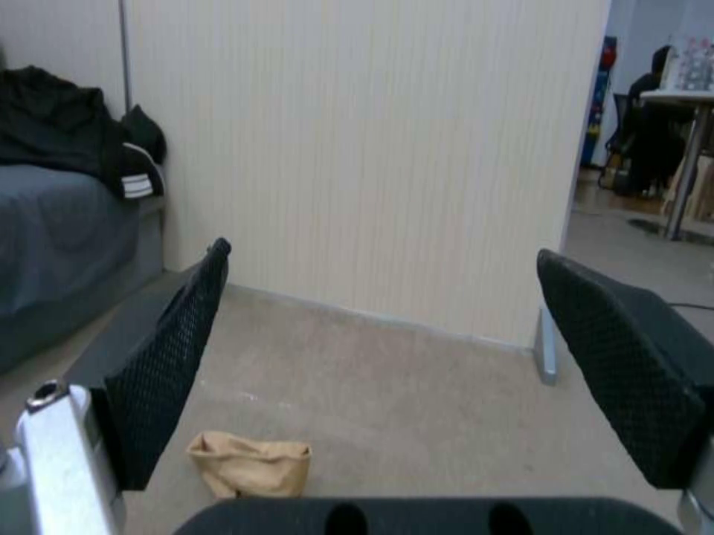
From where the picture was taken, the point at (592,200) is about 3.455 m away.
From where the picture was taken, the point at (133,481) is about 0.074 m away.
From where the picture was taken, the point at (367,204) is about 1.071 m away.
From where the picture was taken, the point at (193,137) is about 1.123 m away.
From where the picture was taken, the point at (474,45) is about 0.932 m away.
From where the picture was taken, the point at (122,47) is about 1.098 m away.
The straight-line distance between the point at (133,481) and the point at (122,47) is 1.337 m.
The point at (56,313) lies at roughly 0.859 m from the camera.
